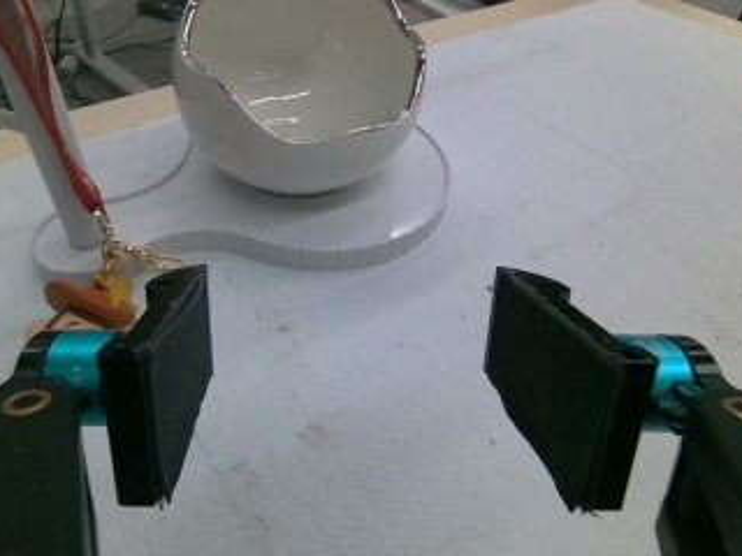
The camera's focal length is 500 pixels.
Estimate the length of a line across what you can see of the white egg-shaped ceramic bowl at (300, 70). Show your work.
True span ≈ 12.3 cm
Edge pixels: (177, 97), (418, 97)
Apparent span = 418 − 177 = 241 px
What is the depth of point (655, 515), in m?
0.191
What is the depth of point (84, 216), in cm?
25.0
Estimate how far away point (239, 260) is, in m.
0.276
